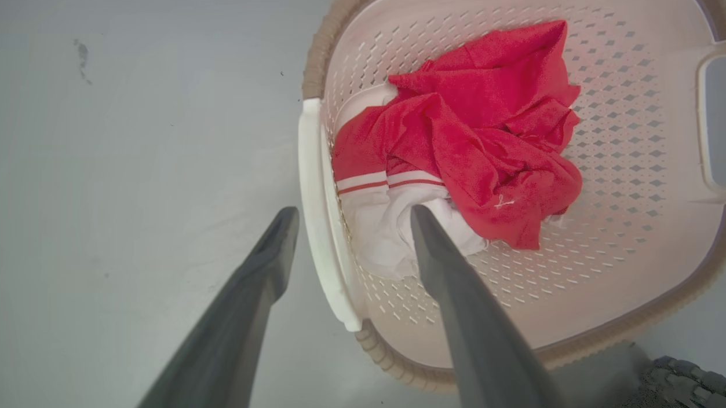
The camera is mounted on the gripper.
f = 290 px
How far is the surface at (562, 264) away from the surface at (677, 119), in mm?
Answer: The distance is about 156 millimetres.
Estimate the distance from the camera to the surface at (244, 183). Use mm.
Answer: Looks like 296 millimetres.
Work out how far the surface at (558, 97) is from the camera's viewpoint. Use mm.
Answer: That's 271 millimetres.
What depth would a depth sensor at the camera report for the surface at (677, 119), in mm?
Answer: 225 millimetres from the camera.
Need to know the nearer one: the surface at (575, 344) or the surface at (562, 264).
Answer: Looks like the surface at (575, 344).
